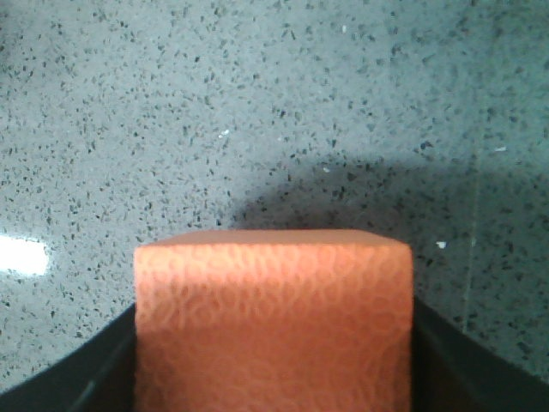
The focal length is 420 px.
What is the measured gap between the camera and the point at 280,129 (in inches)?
6.44

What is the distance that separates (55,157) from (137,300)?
13.4 centimetres

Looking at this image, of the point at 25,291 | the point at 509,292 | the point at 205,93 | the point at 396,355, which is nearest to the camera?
the point at 396,355

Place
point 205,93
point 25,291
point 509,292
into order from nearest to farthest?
point 509,292 → point 205,93 → point 25,291

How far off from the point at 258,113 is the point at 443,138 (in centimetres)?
6.8

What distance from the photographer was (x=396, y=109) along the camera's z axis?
0.151 meters

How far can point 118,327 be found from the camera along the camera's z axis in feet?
0.288

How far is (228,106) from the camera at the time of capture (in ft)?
0.556

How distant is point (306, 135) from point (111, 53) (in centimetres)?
9.3

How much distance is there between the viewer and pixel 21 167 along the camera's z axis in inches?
7.79

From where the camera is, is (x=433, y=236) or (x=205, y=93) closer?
(x=433, y=236)

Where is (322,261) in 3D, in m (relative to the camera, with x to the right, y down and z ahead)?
(0.010, 0.013, 0.086)

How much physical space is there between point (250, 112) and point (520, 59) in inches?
3.73

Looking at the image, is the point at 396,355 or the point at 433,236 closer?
the point at 396,355

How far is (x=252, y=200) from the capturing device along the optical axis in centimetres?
16.7

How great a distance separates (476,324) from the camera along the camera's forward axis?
146 millimetres

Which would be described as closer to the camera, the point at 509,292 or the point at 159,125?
the point at 509,292

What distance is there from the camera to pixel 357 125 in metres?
0.155

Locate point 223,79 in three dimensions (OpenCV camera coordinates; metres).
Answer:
(-0.019, -0.047, 0.170)

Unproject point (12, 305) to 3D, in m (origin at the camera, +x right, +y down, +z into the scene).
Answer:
(-0.123, 0.052, 0.201)

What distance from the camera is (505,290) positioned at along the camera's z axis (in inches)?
5.64

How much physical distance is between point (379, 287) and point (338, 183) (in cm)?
7.6

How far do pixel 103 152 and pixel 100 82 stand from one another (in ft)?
0.099
